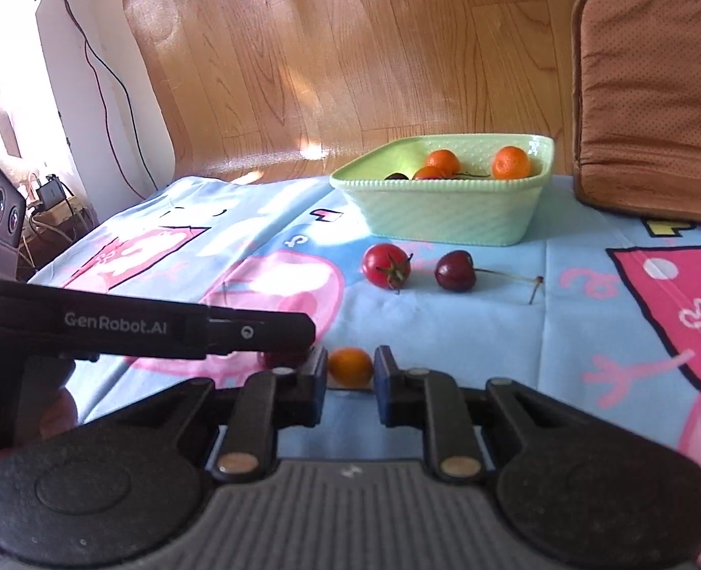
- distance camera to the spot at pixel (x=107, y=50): 569 mm
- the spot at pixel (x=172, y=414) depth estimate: 71 mm
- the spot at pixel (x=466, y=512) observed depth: 47 mm
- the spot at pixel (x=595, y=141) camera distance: 341 mm
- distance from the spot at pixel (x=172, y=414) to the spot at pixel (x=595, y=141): 458 mm
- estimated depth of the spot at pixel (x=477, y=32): 340 mm
